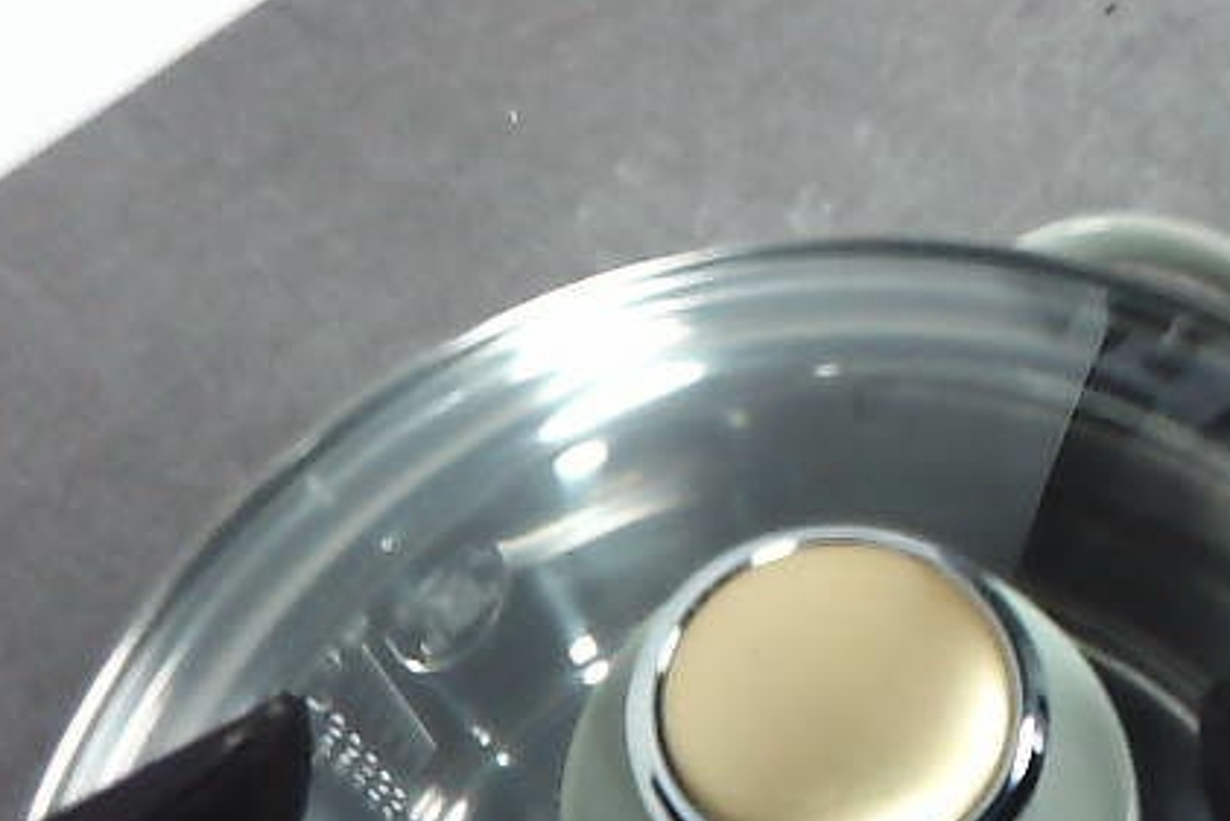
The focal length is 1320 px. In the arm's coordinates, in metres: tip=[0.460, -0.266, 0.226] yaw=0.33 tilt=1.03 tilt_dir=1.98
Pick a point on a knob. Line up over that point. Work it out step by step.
Knob: at (839, 728)
Where the gripper would land: (770, 780)
Offset right in the picture ≈ 0.007 m
Offset up in the picture ≈ 0.005 m
Picture right, in the arm's axes = (cos(yaw), sin(yaw)) = (cos(0.33), sin(0.33)) = (0.946, 0.324)
Picture up, in the arm's axes = (-sin(yaw), cos(yaw)) = (-0.324, 0.946)
Move = offset right · picture right + offset up · picture up = 0.007 · (0.946, 0.324) + 0.005 · (-0.324, 0.946) = (0.005, 0.007) m
Target = tip + move = (0.460, -0.266) + (0.005, 0.007) = (0.465, -0.259) m
Distance to move = √(0.005² + 0.007²) = 0.009 m
Lined up already (within 0.02 m)? 0.009 < 0.02, so yes
